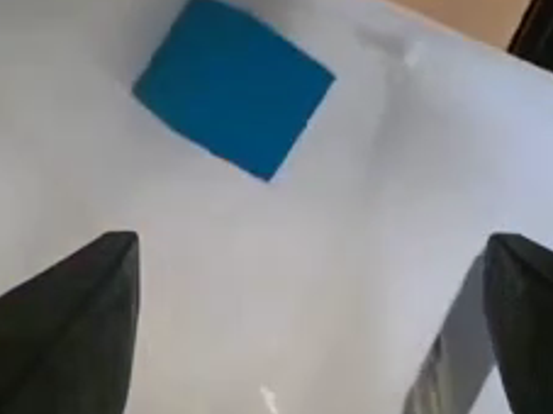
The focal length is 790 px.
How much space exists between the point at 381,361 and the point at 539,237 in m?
0.077

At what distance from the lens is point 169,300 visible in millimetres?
223

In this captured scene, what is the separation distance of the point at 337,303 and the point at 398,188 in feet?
0.132

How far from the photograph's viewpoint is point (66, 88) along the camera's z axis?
183 millimetres

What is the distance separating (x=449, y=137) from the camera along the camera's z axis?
0.758 ft

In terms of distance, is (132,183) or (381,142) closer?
(132,183)

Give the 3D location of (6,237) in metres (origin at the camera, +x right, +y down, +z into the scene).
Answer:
(-0.066, 0.007, 0.192)

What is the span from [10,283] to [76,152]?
0.038m

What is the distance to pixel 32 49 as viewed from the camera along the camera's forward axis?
6.91 inches

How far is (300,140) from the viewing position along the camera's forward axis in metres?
0.221

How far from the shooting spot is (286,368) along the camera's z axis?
0.832 feet

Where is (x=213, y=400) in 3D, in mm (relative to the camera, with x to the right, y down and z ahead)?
(-20, 59, 247)

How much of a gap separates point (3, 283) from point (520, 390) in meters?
0.138

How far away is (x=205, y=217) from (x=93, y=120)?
0.144ft

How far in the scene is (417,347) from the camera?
233 millimetres

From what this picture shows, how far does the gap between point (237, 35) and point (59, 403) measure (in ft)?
0.399

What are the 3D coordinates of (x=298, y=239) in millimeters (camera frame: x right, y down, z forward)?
(6, 9, 235)

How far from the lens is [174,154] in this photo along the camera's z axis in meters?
0.204

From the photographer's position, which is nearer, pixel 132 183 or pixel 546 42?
pixel 132 183

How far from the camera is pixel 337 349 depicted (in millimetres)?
255
